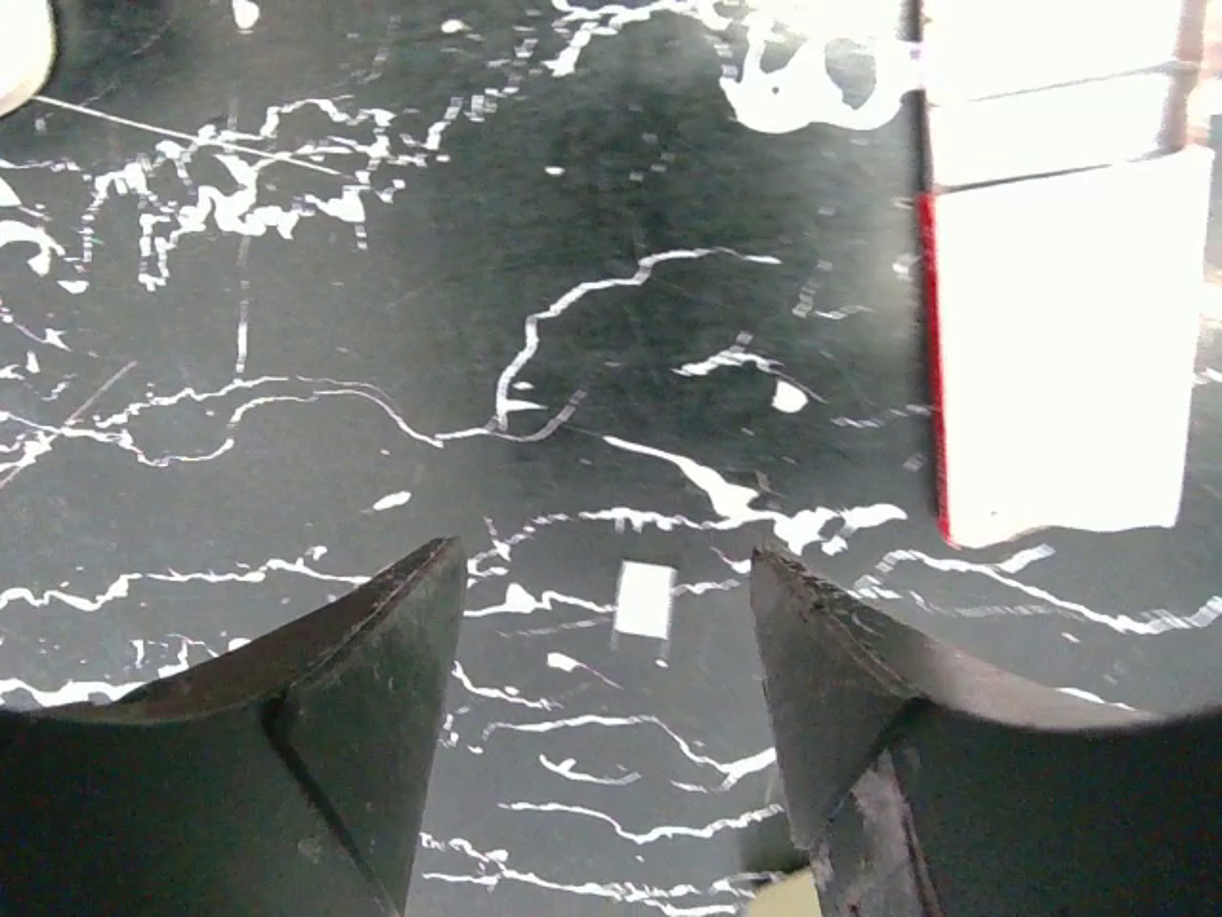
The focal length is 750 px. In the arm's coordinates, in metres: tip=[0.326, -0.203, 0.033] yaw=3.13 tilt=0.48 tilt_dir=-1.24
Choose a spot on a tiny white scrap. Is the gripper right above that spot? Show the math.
Tiny white scrap: at (646, 583)
Spot straight below the gripper: (623, 510)
Offset right in the picture ≈ 0.006 m
Offset up in the picture ≈ -0.020 m
Picture right, in the arm's axes = (cos(yaw), sin(yaw)) = (cos(3.13), sin(3.13)) = (-1.000, 0.012)
Picture up, in the arm's axes = (-sin(yaw), cos(yaw)) = (-0.012, -1.000)
Move = offset right × picture right + offset up × picture up = 0.006 × (-1.000, 0.012) + (-0.020) × (-0.012, -1.000) = (-0.006, 0.020) m
New position = tip + move = (0.326, -0.203) + (-0.006, 0.020) = (0.320, -0.183) m
Distance to move = √((-0.006)² + 0.020²) = 0.021 m
Lined up (within 0.02 m)? 0.021 ≥ 0.02, so no
